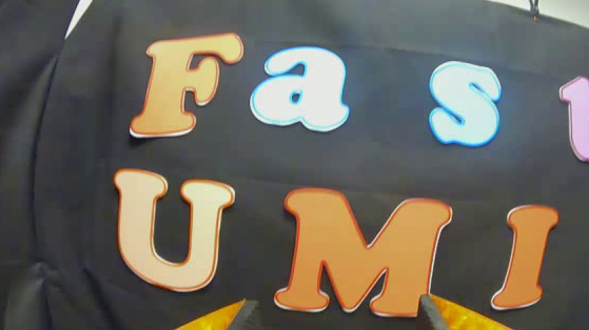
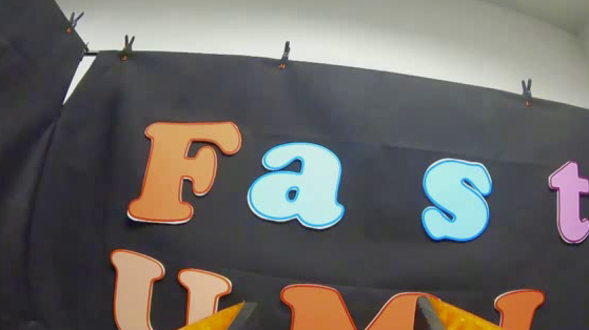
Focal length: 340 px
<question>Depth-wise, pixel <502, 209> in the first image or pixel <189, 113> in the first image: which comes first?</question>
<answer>pixel <502, 209> in the first image</answer>
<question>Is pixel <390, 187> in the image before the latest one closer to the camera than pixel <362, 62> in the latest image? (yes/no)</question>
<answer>yes</answer>
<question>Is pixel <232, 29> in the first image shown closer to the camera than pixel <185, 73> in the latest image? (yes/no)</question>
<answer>yes</answer>
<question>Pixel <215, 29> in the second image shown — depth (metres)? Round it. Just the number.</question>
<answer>1.58</answer>
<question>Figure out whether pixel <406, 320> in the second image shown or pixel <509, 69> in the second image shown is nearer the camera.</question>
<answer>pixel <406, 320> in the second image shown</answer>
